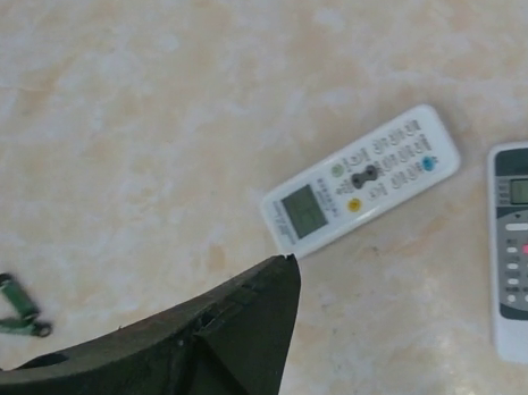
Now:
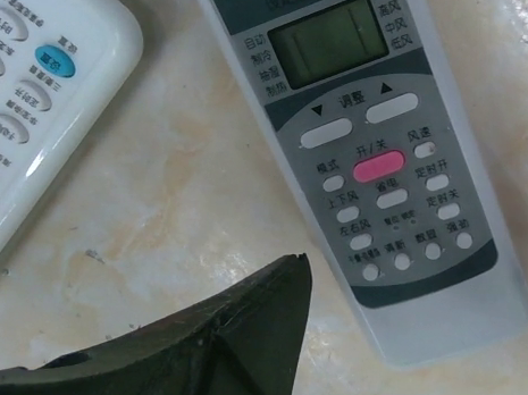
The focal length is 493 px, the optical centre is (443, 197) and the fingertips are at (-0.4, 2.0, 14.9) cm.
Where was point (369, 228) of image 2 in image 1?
[519, 276]
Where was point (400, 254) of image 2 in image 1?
out of view
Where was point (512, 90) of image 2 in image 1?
out of view
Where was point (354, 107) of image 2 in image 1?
out of view
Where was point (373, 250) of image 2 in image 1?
[516, 287]
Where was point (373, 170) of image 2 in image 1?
out of view
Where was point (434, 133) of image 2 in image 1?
out of view
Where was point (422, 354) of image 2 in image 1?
[519, 355]
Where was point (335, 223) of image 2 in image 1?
[505, 268]
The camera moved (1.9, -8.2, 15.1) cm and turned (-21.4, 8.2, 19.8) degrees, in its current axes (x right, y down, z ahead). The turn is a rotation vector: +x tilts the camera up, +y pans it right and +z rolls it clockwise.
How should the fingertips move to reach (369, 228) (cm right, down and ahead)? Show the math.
In image 1: (519, 276)
Lens distortion: small
With the camera's turn undone = (519, 276) rotated by (21.4, -8.2, -19.8) degrees = (439, 74)
Disparity in y = 74 - 228 = -154 px
Pixels from centre = 74 - 197 = -123 px
Depth = (focal length × move down - pixels from centre × move ahead) / disparity = (493 × (-8.2) - (-123) × 15.1) / (-154) = (-4042.6 - (-1857.3)) / (-154) = -2185.3 / (-154) = 14.2 cm
Right of the camera = (x - centre x) × depth / focal length = (369 - 443) × 14.2 / 493 = -2.1 cm
Down from the camera = (y - centre y) × depth / focal length = (228 - 197) × 14.2 / 493 = 0.9 cm
Offset = (right, down, depth) - fingertips = (-2.1, 0.9, 14.2) - (-0.4, 2.0, 14.9) = (-1.7, -1.1, -0.7) cm
Between the fingers? maybe
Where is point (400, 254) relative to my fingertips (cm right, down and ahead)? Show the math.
In image 1: out of view, so can't triangulate
Estimated depth ≈ 14.3 cm
Right of the camera = (x - centre x) × depth / focal length = (400 - 443) × 14.3 / 493 = -1.2 cm
Down from the camera = (y - centre y) × depth / focal length = (254 - 197) × 14.3 / 493 = 1.7 cm
Offset = (right, down, depth) - fingertips = (-1.2, 1.7, 14.3) - (-0.4, 2.0, 14.9) = (-0.8, -0.3, -0.6) cm
Between the fingers? yes
